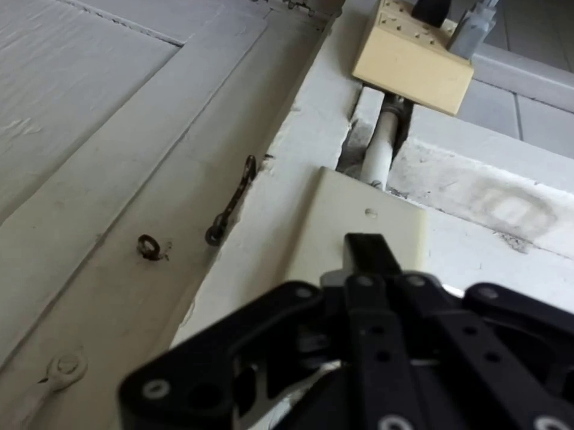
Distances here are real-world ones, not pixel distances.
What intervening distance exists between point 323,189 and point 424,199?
12.0 cm

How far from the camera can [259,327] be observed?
0.341 ft

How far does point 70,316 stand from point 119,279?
3.3 cm

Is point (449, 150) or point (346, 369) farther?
point (449, 150)

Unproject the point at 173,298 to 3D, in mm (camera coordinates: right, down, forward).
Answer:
(-67, 49, 257)

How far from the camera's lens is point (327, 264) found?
0.213 metres

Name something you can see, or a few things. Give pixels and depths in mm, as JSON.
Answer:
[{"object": "switch", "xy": [357, 221], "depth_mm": 235}, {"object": "short pipe", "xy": [378, 151], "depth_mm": 306}]

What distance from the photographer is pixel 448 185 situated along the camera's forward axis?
0.316 m

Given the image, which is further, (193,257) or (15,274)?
(193,257)

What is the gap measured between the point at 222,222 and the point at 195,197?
0.275ft

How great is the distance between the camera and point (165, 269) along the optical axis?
0.877ft

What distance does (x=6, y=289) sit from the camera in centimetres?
23.1

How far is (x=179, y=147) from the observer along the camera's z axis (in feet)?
1.101

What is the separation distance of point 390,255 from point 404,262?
0.082m

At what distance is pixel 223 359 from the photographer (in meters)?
0.093

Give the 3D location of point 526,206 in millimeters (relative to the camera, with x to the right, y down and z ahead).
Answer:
(168, -6, 311)

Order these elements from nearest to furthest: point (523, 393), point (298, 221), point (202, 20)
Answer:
point (523, 393), point (298, 221), point (202, 20)

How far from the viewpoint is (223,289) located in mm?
198
